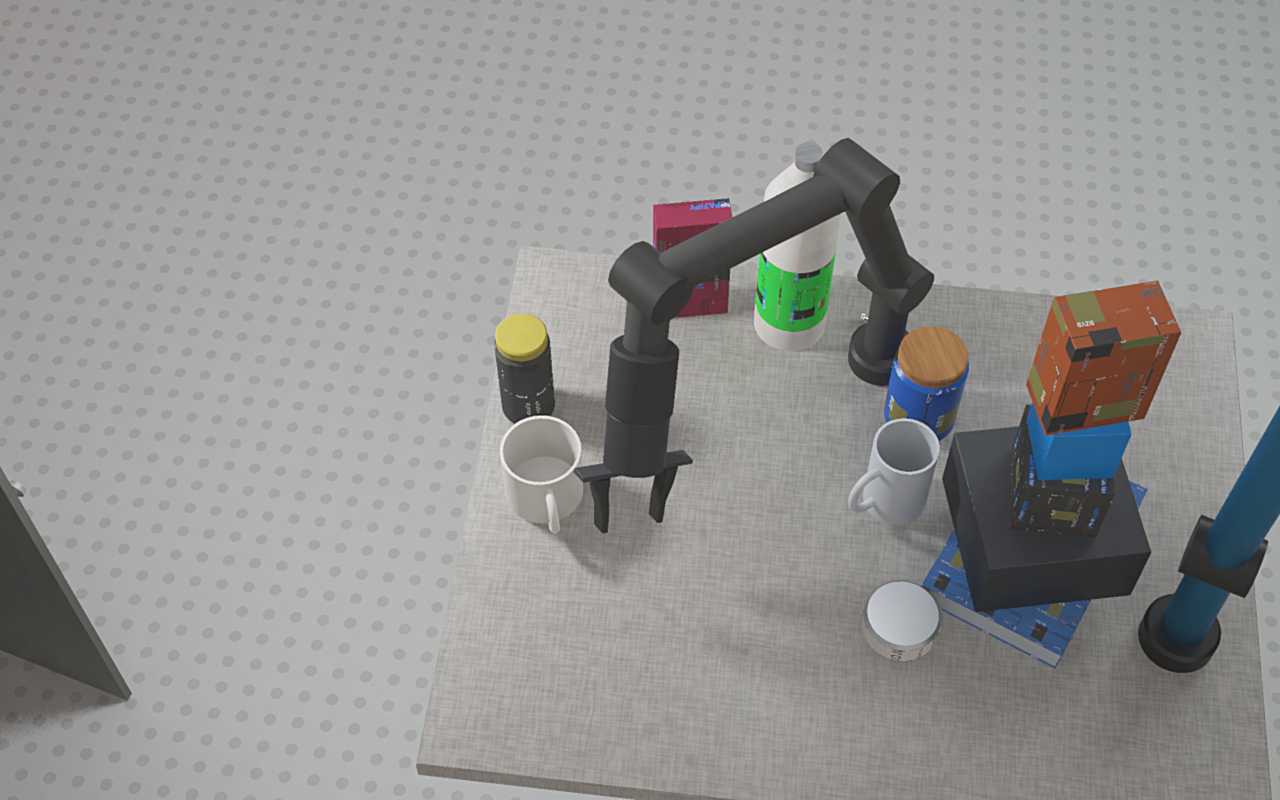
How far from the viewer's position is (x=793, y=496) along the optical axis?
203.8 centimetres

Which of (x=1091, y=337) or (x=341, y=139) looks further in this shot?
(x=341, y=139)

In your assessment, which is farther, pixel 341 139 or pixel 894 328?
pixel 341 139

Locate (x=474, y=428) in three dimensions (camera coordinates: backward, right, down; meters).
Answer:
(-3.155, -0.296, 0.051)

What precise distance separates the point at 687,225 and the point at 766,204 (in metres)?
0.283

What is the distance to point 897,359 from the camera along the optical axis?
2005mm

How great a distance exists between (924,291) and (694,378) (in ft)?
0.991

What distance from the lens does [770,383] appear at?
212.6 centimetres

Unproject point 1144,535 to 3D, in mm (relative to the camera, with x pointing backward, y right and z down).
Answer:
(-1858, 531, 143)

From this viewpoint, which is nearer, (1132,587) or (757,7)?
(1132,587)

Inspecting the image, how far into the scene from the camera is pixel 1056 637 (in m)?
1.902

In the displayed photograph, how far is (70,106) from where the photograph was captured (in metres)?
3.590

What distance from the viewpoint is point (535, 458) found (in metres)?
2.063

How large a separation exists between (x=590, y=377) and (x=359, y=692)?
38.54 inches

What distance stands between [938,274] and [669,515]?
57.88 inches

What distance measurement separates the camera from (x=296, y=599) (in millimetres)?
2966

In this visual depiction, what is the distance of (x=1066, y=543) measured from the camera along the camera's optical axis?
72.97 inches
